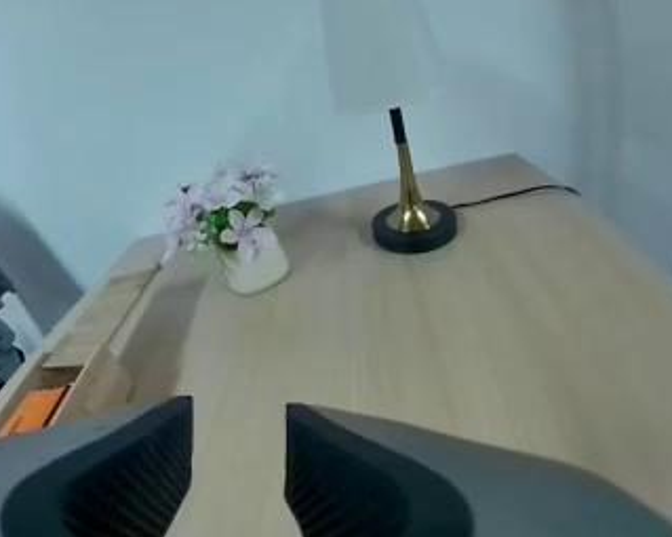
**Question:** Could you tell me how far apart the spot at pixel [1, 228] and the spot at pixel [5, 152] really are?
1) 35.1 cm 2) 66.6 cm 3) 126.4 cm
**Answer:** 1

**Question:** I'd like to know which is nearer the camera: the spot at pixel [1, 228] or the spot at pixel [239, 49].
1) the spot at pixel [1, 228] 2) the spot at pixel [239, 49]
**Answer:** 2

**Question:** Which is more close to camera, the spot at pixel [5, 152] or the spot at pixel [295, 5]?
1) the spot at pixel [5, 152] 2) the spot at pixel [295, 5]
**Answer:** 2

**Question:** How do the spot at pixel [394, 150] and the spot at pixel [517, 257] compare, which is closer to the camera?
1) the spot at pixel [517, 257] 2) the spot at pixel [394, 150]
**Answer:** 1

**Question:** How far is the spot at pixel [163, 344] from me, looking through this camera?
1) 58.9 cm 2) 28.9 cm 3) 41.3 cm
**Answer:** 3

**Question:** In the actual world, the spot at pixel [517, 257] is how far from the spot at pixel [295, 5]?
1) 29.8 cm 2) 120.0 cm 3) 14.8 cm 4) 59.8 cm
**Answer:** 4

